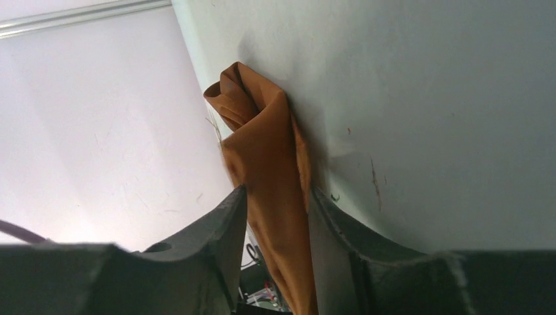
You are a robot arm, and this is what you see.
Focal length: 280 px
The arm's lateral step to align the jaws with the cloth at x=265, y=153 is 0.3 in left.
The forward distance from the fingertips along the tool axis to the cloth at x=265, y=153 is 1.0 in.
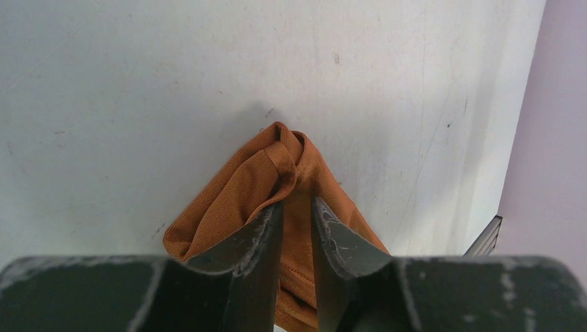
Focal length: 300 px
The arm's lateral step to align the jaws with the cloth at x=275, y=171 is 0.3 in left.
